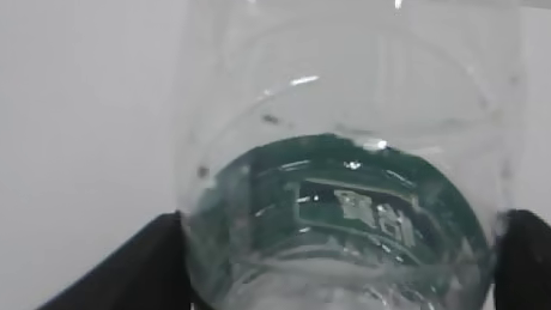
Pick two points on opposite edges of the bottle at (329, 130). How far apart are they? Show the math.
Physical size ~ 15.6 cm
Endpoints: (179, 130), (515, 130)
Apparent size = 515 - 179 = 336 px
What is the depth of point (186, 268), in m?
0.114
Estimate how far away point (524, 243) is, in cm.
10.4
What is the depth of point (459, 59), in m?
0.331
